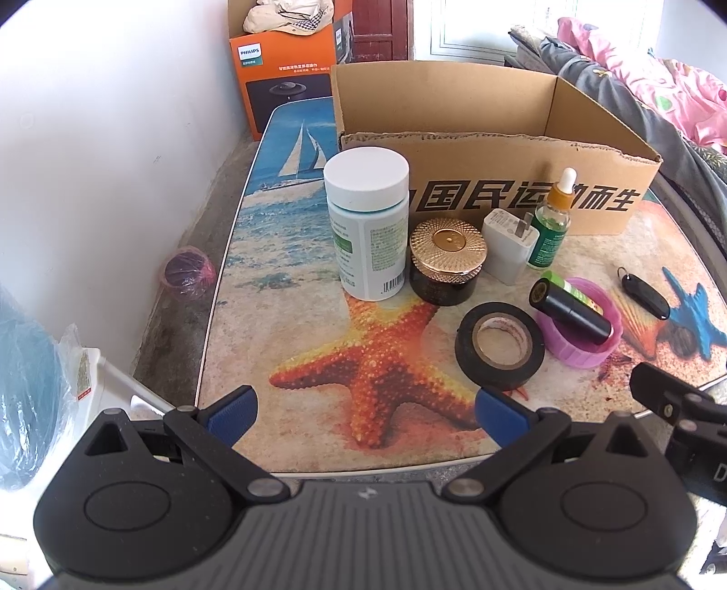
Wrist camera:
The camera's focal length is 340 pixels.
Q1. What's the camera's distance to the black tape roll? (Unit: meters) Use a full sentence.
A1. From where the picture was taken, the black tape roll is about 0.237 m away.

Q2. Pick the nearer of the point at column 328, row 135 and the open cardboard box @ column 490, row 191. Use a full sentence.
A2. In this photo, of the point at column 328, row 135 and the open cardboard box @ column 490, row 191, the one closer to the camera is the open cardboard box @ column 490, row 191.

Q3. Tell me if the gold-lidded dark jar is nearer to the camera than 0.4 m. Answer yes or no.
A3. Yes

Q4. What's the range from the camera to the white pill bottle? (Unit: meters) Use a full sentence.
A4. The distance from the camera to the white pill bottle is 0.199 m.

